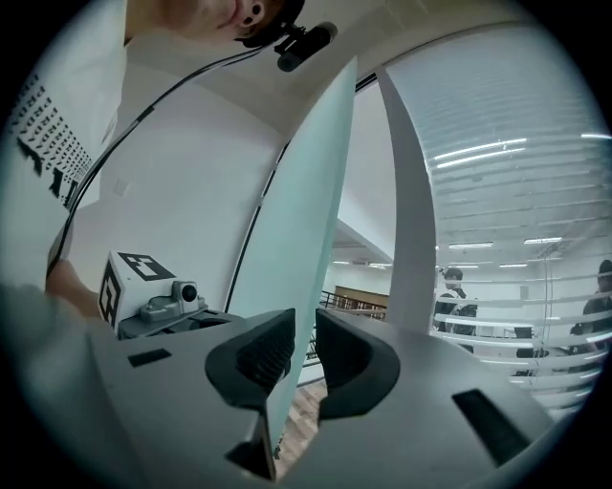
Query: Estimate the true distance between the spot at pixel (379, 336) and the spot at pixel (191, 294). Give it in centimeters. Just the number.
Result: 18.0
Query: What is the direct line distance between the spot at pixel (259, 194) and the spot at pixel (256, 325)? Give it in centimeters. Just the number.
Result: 90.5
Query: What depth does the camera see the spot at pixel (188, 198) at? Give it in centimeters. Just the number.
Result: 65.1
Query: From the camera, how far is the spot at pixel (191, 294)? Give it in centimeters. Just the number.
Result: 13.1
